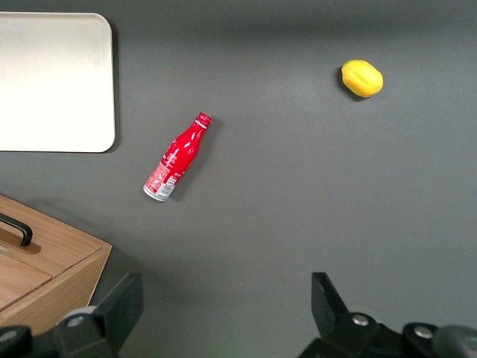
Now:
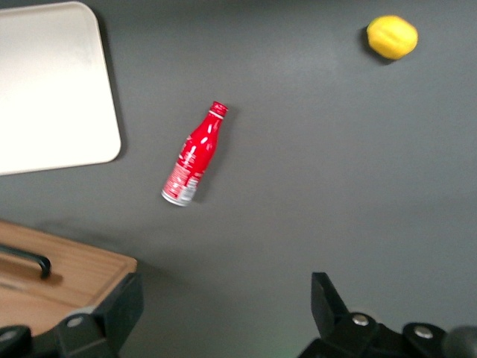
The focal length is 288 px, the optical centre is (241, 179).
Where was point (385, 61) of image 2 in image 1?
[356, 98]
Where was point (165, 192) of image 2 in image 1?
[146, 186]
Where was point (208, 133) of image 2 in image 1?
[191, 140]
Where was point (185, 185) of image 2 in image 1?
[165, 182]
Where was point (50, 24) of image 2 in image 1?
[71, 28]
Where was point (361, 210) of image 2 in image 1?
[322, 228]
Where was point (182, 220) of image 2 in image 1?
[158, 214]
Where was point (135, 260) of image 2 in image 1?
[110, 246]
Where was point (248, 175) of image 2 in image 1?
[223, 182]
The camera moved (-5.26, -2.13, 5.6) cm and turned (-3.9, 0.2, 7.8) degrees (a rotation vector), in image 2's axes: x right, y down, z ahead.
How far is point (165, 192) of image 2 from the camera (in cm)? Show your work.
In image 1: (146, 186)
Lens distortion: small
With the camera's turn undone = (146, 186) rotated by (3.9, -0.2, -7.8) degrees = (145, 179)
Parallax in x = 145 - 165 = -20 px
Pixels from centre = 145 - 241 = -96 px
Depth = (focal length × move right - pixels from centre × move ahead) / parallax = (288 × (-5.26) - (-96) × 5.6) / (-20) = (-1514.88 - (-537.6)) / (-20) = -977.28 / (-20) = 48.9 cm
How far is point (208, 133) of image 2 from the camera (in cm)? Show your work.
In image 1: (191, 140)
Lens distortion: small
With the camera's turn undone = (191, 140) rotated by (3.9, -0.2, -7.8) degrees = (183, 127)
Parallax in x = 183 - 208 = -25 px
Pixels from centre = 183 - 241 = -58 px
Depth = (focal length × move right - pixels from centre × move ahead) / parallax = (288 × (-5.26) - (-58) × 5.6) / (-25) = (-1514.88 - (-324.8)) / (-25) = -1190.08 / (-25) = 47.6 cm
